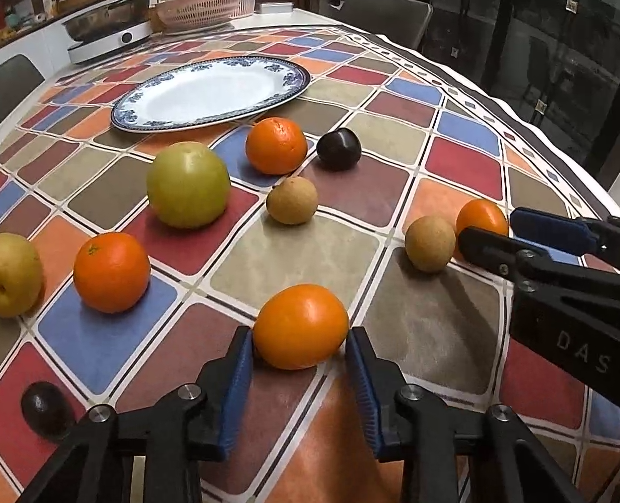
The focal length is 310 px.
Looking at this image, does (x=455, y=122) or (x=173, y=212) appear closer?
(x=173, y=212)

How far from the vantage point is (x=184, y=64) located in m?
0.386

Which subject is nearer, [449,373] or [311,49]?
[449,373]

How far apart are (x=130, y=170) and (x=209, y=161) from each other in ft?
0.334

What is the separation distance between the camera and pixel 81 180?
0.649 ft

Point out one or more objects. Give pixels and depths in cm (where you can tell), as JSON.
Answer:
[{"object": "blue-rimmed white plate", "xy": [209, 93], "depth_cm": 28.8}, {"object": "orange", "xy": [301, 325], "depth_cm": 10.4}, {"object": "yellow pear", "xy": [8, 275]}, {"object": "green apple", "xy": [189, 185], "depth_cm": 14.3}]

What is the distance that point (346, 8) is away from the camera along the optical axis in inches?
27.55

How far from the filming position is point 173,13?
0.516 metres

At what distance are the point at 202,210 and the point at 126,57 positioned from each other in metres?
0.628

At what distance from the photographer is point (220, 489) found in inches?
3.36

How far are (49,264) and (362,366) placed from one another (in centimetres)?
19.2

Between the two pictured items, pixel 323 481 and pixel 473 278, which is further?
pixel 473 278

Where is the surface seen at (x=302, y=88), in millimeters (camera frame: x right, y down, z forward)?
(-6, -155, 263)

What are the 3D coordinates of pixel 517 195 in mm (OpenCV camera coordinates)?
(168, -46, 206)

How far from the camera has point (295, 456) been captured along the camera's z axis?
0.096m

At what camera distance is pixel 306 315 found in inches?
4.16

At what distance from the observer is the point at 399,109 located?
0.282 meters

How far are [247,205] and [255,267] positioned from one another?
46mm
